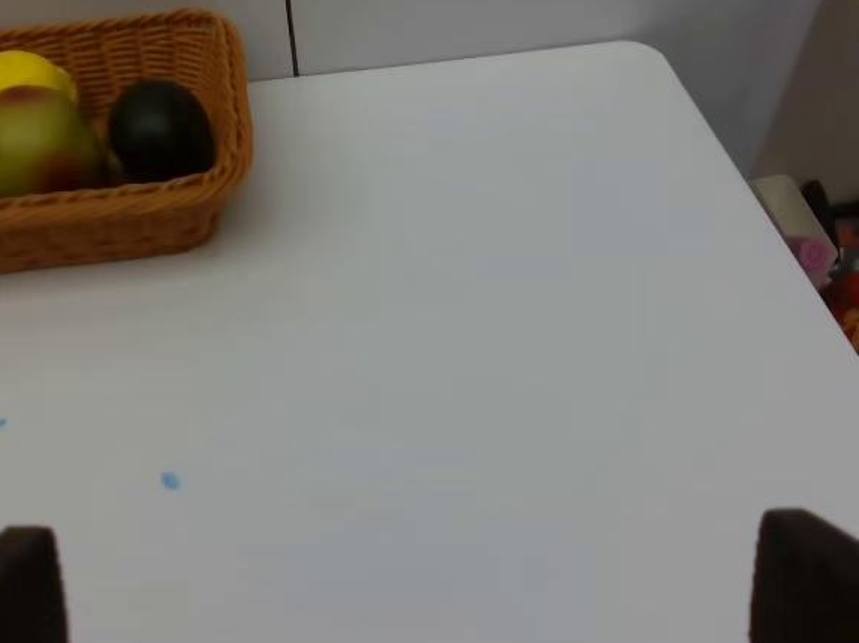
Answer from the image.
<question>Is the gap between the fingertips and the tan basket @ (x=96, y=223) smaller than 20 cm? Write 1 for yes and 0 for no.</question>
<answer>0</answer>
